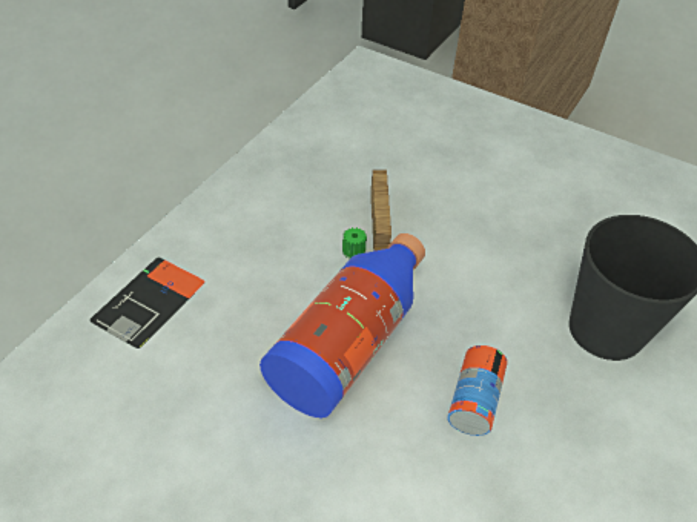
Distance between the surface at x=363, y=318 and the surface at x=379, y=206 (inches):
6.1
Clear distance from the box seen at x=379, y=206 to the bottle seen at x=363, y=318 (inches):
0.4
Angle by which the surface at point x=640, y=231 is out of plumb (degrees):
9
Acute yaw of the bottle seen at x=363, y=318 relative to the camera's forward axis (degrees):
30
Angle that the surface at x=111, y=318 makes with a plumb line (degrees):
90
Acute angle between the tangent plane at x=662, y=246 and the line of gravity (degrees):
9
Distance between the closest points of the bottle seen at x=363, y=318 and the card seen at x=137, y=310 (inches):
4.3
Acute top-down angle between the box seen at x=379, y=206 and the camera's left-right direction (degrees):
89
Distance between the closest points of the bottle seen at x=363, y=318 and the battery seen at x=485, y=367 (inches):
2.2
